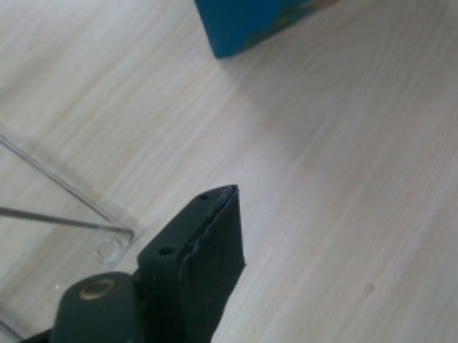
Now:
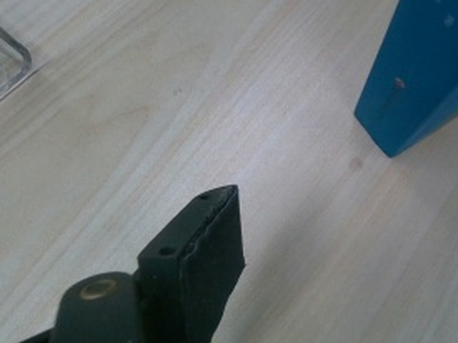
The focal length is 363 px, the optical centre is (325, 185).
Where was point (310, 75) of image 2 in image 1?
[331, 218]
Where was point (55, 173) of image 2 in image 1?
hidden
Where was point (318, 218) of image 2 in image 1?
[345, 334]
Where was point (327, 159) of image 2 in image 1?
[348, 286]
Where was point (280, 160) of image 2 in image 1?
[314, 291]
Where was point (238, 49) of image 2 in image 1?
[276, 203]
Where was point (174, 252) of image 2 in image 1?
on the gripper
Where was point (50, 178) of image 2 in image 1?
hidden
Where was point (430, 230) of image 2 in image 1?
[431, 336]
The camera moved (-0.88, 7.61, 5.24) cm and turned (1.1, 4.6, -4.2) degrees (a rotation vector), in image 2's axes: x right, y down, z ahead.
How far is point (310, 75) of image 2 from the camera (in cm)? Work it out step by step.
In image 1: (331, 218)
Lens distortion: small
Corrected for the turn = (331, 218) rotated by (-1.1, -4.6, 4.2) degrees = (299, 224)
Parallax in y = 224 - 75 = 149 px
Pixels from centre = 224 - 185 = 39 px
Depth = (focal length · move down - pixels from centre · move ahead) / parallax = (363 · 7.61 - 39 · 5.24) / 149 = (2762.43 - 204.36) / 149 = 2558.07 / 149 = 17.2 cm
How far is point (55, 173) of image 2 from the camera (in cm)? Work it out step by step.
In image 1: hidden, so can't triangulate
Depth by eye ≈ 14.4 cm
